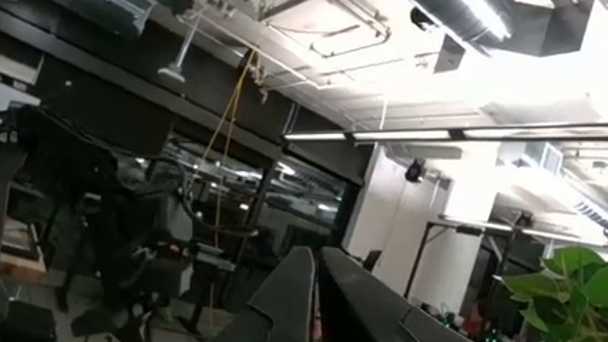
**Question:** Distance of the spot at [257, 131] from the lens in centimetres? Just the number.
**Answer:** 464

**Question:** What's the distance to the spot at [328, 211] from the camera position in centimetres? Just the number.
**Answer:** 486

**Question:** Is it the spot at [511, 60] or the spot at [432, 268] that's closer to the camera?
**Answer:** spot at [511, 60]

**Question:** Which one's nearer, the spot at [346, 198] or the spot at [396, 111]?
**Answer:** spot at [396, 111]

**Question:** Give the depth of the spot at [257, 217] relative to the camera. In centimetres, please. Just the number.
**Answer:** 457

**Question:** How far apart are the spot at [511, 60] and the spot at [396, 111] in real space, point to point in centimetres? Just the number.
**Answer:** 190

